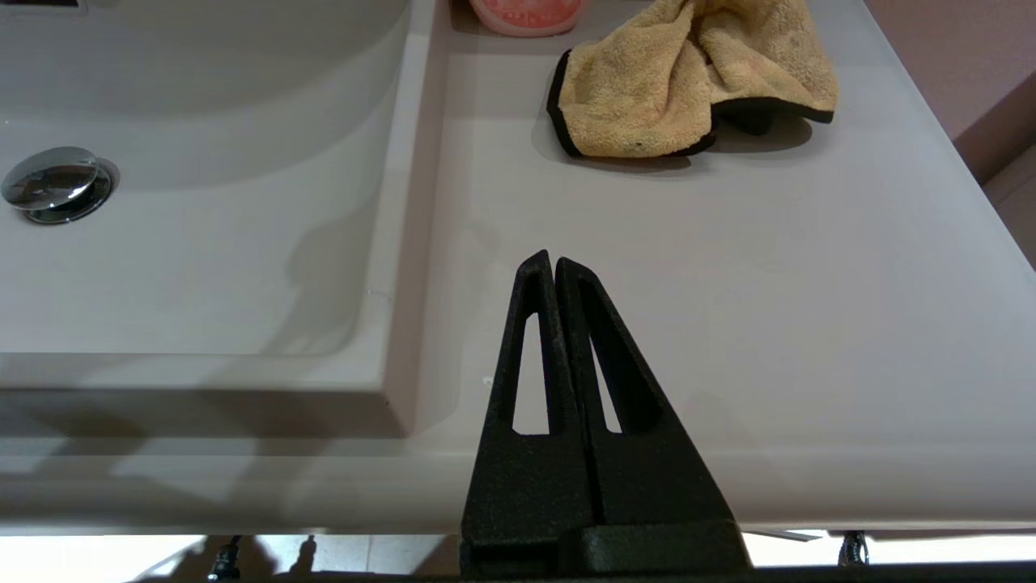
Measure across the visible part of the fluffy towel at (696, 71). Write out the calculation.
Real span ~ 18.2 cm
Endpoints: (548, 105), (819, 43)
Span in the image = sqrt((819 - 548)**2 + (105 - 43)**2) = 278 px
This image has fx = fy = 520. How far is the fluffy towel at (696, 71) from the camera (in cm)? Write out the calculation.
Depth = focal length * real span / span in the image = 520 * 18.2 / 278 = 34.0 cm
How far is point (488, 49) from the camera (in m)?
0.408
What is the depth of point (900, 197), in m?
0.349
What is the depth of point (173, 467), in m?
0.256
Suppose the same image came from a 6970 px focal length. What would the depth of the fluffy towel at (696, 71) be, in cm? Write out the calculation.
Depth = focal length * real span / span in the image = 6970 * 18.2 / 278 = 456.3 cm
